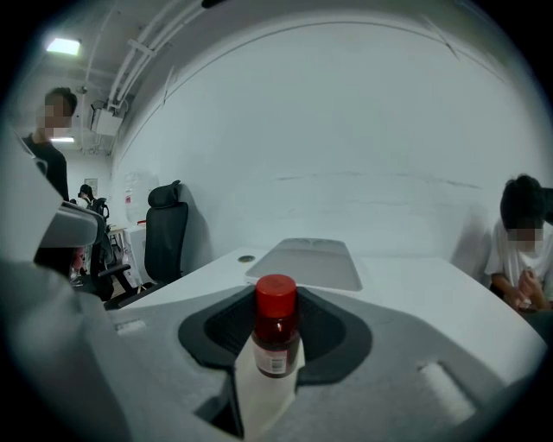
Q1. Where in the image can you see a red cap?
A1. [276, 299]

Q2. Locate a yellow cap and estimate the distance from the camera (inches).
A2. This image doesn't seem to have a yellow cap in it.

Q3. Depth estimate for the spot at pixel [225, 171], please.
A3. Its depth is about 24.4 inches.

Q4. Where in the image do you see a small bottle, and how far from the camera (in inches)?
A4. [276, 335], 3.6 inches

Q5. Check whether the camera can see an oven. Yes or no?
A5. no

